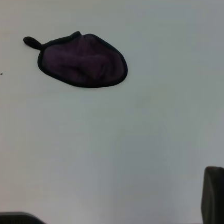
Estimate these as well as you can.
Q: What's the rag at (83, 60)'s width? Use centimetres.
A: 15.7 cm.
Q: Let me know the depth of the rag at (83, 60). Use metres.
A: 0.568 m.
